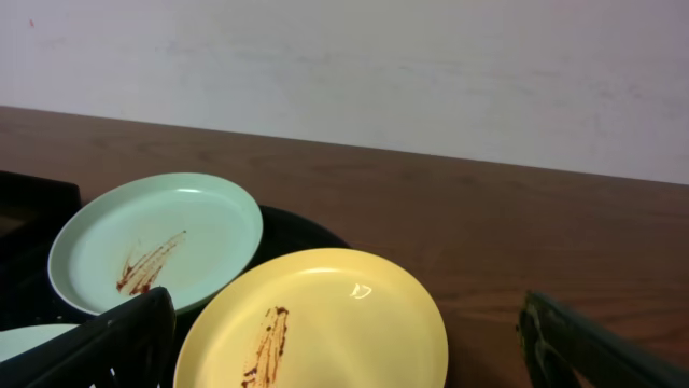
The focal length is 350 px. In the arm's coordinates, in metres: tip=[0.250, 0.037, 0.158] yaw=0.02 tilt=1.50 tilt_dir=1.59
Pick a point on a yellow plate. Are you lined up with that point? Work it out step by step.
Yellow plate: at (322, 322)
Going straight down, the gripper lands: below the picture
Gap right in the picture: about -0.013 m
Gap up in the picture: about 0.125 m
Picture right, in the arm's axes = (cos(yaw), sin(yaw)) = (cos(0.02), sin(0.02)) = (1.000, 0.020)
Picture up, in the arm's axes = (-sin(yaw), cos(yaw)) = (-0.020, 1.000)
Move = gap right * picture right + gap up * picture up = -0.013 * (1.000, 0.020) + 0.125 * (-0.020, 1.000) = (-0.015, 0.125) m
New position = tip + move = (0.250, 0.037) + (-0.015, 0.125) = (0.235, 0.162) m
Distance to move = sqrt((-0.015)^2 + 0.125^2) = 0.126 m
Lined up (within 0.02 m)? 0.126 >= 0.02, so no
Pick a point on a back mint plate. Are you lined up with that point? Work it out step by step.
Back mint plate: at (162, 253)
Going straight down, the gripper lands: below the picture
Gap right in the picture: about -0.170 m
Gap up in the picture: about 0.195 m
Picture right, in the arm's axes = (cos(yaw), sin(yaw)) = (cos(0.02), sin(0.02)) = (1.000, 0.020)
Picture up, in the arm's axes = (-sin(yaw), cos(yaw)) = (-0.020, 1.000)
Move = gap right * picture right + gap up * picture up = -0.170 * (1.000, 0.020) + 0.195 * (-0.020, 1.000) = (-0.174, 0.192) m
New position = tip + move = (0.250, 0.037) + (-0.174, 0.192) = (0.076, 0.229) m
Distance to move = sqrt((-0.174)^2 + 0.192^2) = 0.259 m
Lined up (within 0.02 m)? 0.259 >= 0.02, so no
